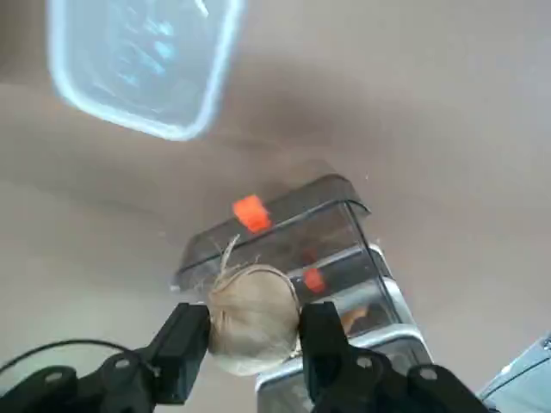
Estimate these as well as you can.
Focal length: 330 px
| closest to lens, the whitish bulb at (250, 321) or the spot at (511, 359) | the whitish bulb at (250, 321) |
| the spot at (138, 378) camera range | 3.5 in |
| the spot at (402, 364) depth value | 8.6 in |
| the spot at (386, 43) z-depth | 9.0 in |
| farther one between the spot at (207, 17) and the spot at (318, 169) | the spot at (318, 169) |
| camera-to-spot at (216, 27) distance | 8.7 in |
